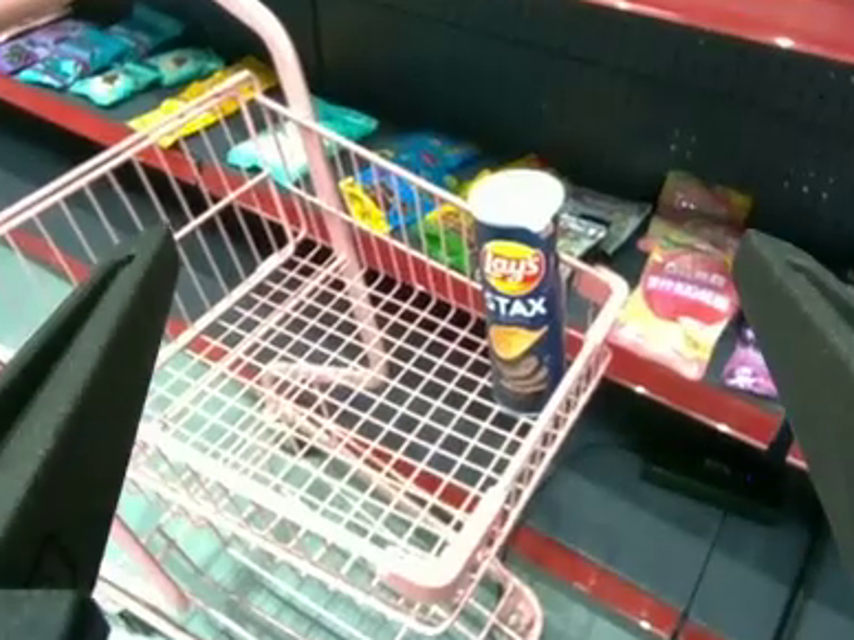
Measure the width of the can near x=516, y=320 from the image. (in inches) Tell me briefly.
About 2.4 inches.
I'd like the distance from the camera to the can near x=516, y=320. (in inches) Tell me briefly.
Maybe 21.7 inches.
